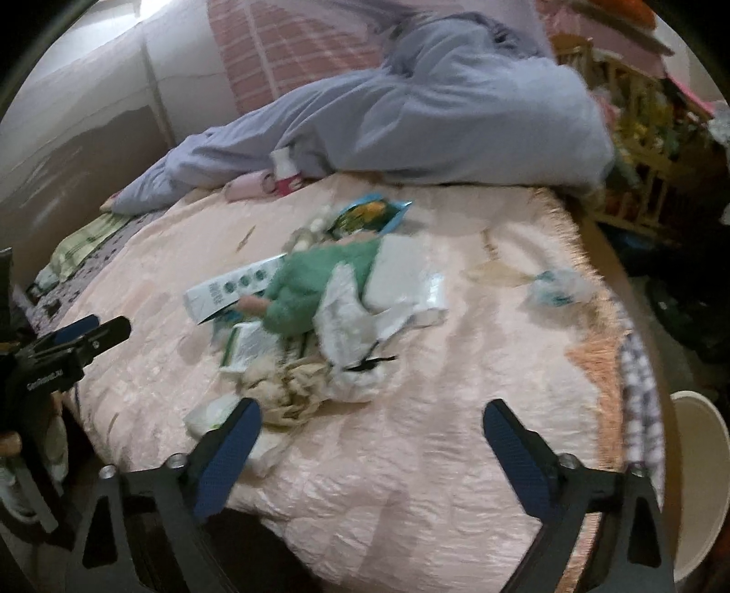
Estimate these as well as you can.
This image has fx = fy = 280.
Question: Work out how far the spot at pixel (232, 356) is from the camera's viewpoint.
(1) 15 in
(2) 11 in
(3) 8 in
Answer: 2

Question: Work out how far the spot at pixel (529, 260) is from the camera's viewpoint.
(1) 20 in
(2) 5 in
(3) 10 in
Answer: 3

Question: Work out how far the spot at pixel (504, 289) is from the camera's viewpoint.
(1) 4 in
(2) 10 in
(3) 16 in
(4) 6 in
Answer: 2

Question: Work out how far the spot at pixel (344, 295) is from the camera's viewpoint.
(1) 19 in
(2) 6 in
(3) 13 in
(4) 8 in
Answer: 4

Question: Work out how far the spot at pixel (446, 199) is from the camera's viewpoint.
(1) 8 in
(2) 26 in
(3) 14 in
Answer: 3

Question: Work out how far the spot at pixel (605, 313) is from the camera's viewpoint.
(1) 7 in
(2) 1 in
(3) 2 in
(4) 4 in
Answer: 1

